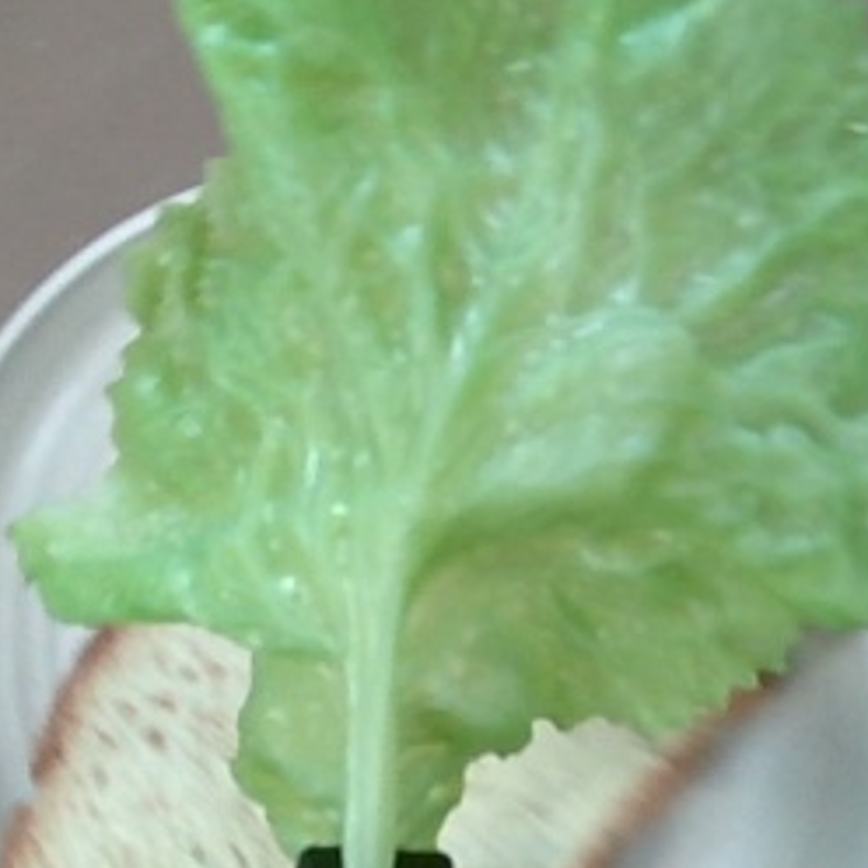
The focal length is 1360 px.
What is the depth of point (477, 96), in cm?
16.2
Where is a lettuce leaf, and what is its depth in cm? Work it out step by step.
Position in the image: (582, 348)
Edges: (186, 32), (793, 647)
Size in the image = √((793 - 186)² + (647 - 32)²) = 864 px
Actual size ≈ 10.7 cm
Distance from the camera = focal length × actual size / size in the image = 1360 × 10.7 / 864 = 16.8 cm
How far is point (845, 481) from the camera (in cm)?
16.8
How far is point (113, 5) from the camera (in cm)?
28.3
